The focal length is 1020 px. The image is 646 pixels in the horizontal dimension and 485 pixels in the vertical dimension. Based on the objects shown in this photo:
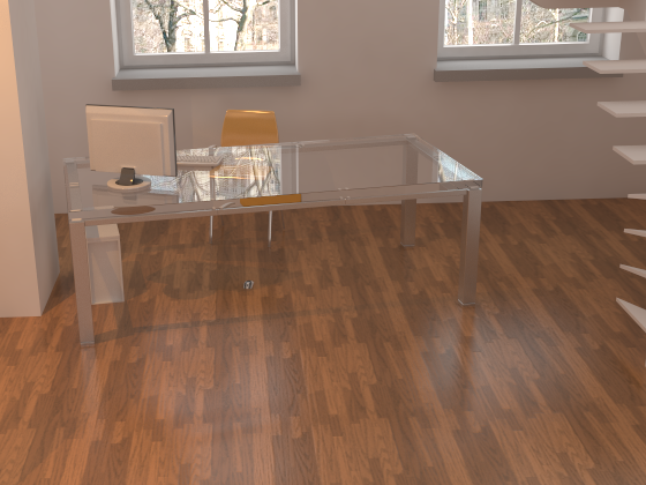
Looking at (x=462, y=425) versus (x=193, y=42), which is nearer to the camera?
(x=462, y=425)

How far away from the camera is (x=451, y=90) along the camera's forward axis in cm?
748

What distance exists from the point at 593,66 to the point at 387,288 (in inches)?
67.3

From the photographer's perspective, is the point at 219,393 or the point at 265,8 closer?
the point at 219,393

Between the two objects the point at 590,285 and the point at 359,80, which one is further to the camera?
the point at 359,80

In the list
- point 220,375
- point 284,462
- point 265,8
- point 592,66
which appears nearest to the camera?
point 284,462

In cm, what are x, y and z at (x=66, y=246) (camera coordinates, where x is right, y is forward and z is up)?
(-174, 684, -3)

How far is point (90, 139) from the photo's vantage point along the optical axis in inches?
220

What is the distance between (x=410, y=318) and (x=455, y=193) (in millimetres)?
732

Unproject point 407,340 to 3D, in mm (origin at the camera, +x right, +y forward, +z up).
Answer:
(448, 5473, -519)

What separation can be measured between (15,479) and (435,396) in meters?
1.97

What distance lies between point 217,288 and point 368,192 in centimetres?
121

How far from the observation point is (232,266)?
21.3ft

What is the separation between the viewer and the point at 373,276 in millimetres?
6337

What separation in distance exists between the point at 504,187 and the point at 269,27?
2835mm

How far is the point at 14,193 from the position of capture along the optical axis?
5483 mm

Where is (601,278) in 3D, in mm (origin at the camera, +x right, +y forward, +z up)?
(1675, 6313, -221)

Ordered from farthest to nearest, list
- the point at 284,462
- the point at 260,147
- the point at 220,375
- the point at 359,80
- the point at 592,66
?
the point at 359,80 > the point at 260,147 > the point at 592,66 > the point at 220,375 > the point at 284,462

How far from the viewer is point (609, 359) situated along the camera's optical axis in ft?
17.3

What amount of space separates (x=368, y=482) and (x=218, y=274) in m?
2.46

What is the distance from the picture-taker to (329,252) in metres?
6.74

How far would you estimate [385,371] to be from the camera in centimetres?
513

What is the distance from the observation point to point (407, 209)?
6744mm
